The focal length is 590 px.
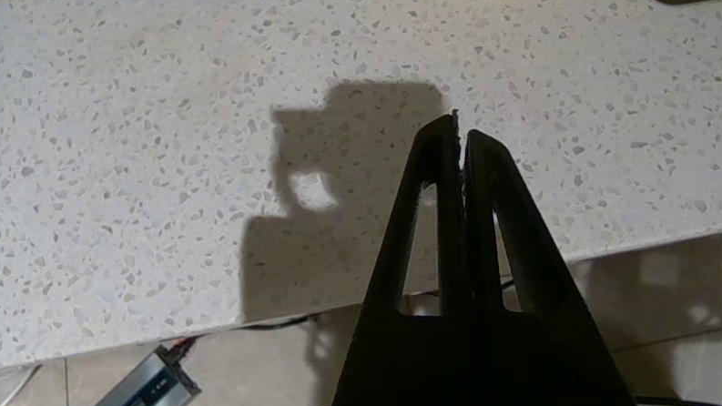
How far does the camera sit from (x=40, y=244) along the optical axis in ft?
0.905

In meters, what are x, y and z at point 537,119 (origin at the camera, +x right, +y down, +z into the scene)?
(0.084, -0.039, 0.273)

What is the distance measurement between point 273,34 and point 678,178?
0.204 metres

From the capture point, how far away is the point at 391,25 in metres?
0.287

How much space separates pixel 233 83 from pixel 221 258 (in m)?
0.084

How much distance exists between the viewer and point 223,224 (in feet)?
0.897

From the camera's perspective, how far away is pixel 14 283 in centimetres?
27.3

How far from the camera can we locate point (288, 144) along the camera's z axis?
0.280 metres

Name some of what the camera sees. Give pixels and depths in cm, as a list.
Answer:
- speckled counter (178, 129): 28.3 cm

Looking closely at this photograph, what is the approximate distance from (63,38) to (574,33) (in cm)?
25.2

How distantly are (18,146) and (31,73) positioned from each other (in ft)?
0.120

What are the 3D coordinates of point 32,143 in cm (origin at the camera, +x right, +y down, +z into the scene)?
(-15.4, -2.8, 28.6)

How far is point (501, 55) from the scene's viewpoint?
0.918 feet

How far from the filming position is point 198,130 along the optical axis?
283mm

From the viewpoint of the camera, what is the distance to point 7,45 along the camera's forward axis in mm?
296
